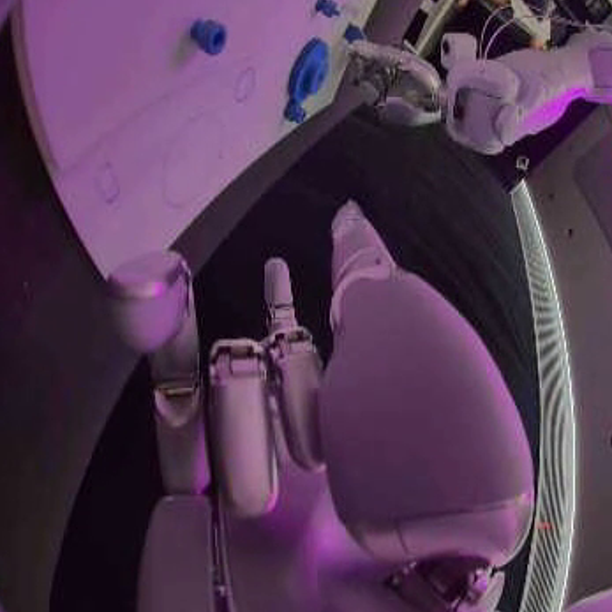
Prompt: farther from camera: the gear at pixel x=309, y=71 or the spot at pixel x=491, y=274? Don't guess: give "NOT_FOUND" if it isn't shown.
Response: The spot at pixel x=491, y=274

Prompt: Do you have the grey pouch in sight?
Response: Nope

